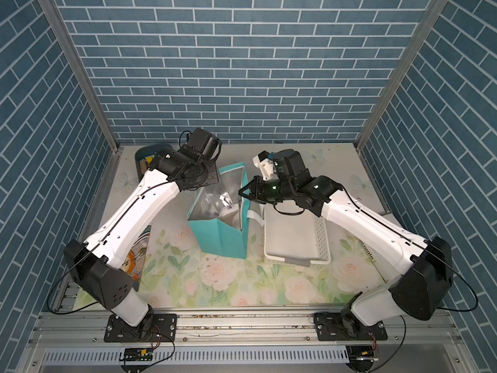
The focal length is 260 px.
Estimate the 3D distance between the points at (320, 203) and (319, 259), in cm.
43.0
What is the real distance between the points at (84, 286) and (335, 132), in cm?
115.5
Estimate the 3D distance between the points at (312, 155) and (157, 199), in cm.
89.7
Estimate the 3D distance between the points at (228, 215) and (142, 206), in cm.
49.3
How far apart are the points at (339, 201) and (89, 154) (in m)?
0.972
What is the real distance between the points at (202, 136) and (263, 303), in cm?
56.8
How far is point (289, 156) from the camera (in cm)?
59.7
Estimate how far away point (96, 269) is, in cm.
40.4
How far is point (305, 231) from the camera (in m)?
0.949
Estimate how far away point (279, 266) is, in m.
0.869
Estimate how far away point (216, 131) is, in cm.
121.9
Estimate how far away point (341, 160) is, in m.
1.199
